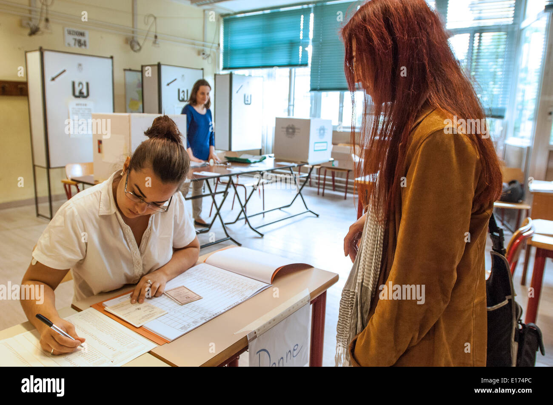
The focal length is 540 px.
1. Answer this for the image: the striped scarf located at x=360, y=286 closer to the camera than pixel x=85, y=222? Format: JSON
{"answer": true}
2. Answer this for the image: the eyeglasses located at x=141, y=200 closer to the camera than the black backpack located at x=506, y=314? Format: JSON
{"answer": false}
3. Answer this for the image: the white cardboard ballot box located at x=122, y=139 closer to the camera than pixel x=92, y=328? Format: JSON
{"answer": false}
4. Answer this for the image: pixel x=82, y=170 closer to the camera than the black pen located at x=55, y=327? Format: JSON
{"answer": false}
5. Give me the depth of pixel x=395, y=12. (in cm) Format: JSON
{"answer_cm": 108.3}
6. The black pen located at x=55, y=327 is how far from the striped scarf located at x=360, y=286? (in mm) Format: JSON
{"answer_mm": 706}
